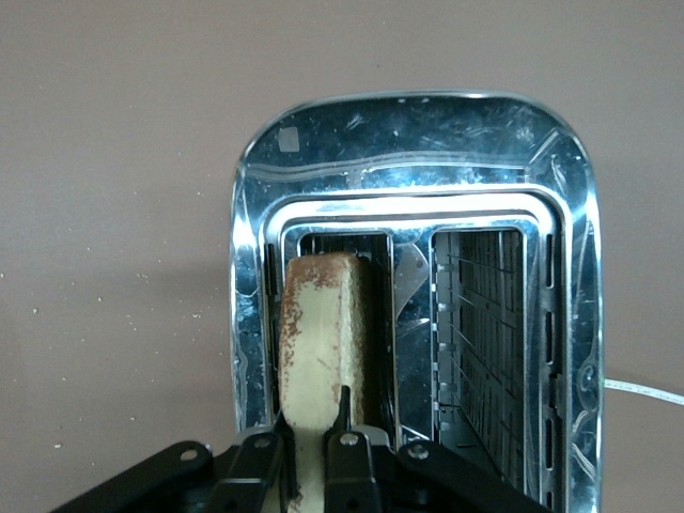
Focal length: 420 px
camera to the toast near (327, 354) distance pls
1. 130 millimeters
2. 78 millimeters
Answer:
1.
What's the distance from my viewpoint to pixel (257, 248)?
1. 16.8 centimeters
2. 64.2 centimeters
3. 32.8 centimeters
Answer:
1.
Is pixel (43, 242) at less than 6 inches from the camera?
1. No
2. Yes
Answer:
1.
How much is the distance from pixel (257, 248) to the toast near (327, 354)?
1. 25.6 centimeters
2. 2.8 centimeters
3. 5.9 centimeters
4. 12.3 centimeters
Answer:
3.
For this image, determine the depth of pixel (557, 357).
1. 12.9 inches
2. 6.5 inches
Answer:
2.
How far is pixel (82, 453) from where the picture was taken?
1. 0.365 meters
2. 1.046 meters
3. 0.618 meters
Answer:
1.
